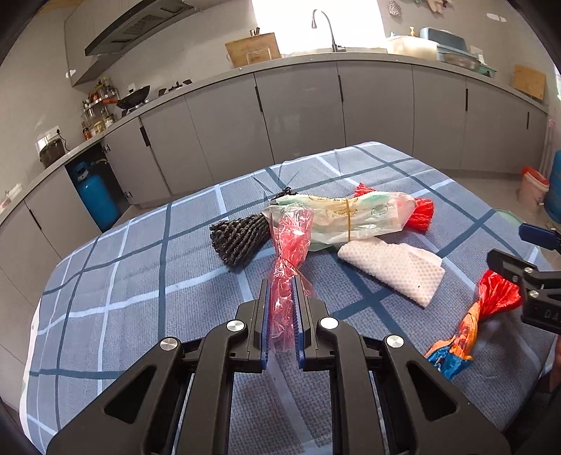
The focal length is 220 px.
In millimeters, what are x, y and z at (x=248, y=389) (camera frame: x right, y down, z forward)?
(-23, 126, 136)

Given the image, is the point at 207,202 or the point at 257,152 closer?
the point at 207,202

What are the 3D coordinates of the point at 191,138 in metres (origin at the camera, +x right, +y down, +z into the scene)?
(-0.526, -0.564, 1.168)

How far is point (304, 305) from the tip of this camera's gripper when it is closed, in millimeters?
43

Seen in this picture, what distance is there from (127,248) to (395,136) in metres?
1.300

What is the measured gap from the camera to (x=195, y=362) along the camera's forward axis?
60 millimetres

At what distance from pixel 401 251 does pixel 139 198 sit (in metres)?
1.853

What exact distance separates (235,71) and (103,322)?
117.2cm

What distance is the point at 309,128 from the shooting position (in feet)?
3.536

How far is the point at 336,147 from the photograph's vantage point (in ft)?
3.714

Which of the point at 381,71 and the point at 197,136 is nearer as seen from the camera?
the point at 381,71

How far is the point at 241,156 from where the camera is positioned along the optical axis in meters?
1.232

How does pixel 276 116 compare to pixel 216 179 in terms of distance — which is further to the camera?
pixel 216 179

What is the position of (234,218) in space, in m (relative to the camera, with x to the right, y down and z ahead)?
(-0.064, -0.016, 0.314)

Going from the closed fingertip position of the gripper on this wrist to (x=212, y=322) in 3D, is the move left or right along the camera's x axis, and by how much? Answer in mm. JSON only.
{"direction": "left", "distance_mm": 63}

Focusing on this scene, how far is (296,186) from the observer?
0.349 meters

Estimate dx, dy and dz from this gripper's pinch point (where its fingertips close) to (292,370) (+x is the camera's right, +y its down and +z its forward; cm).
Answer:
(1.2, 7.5, 1.3)

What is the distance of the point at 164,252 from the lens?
11.34 inches

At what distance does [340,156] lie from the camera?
16.22 inches

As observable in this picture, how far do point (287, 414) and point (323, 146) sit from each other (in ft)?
3.976

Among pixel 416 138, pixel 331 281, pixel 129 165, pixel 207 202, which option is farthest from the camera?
pixel 129 165

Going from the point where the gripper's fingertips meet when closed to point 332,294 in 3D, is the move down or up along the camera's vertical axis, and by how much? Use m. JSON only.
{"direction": "down", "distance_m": 0.026}

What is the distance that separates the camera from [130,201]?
5.071 ft

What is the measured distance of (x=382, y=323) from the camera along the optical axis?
6.22 inches

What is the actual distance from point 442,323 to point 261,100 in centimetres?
117.6

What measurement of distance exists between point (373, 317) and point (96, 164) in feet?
6.593

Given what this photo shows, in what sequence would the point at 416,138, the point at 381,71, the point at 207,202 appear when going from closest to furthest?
the point at 207,202
the point at 381,71
the point at 416,138
